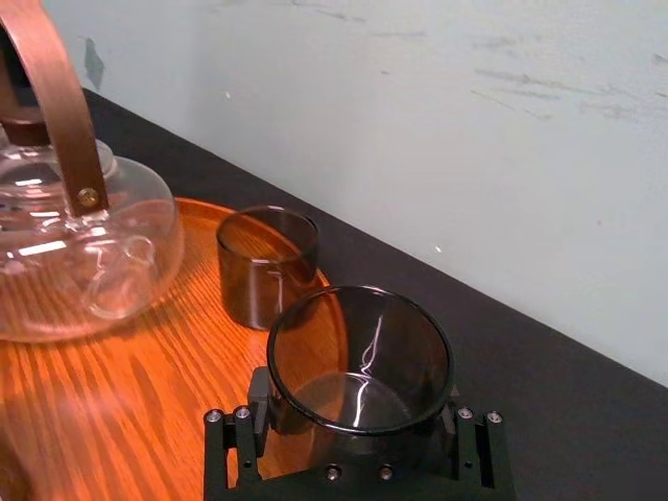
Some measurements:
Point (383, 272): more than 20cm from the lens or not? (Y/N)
Y
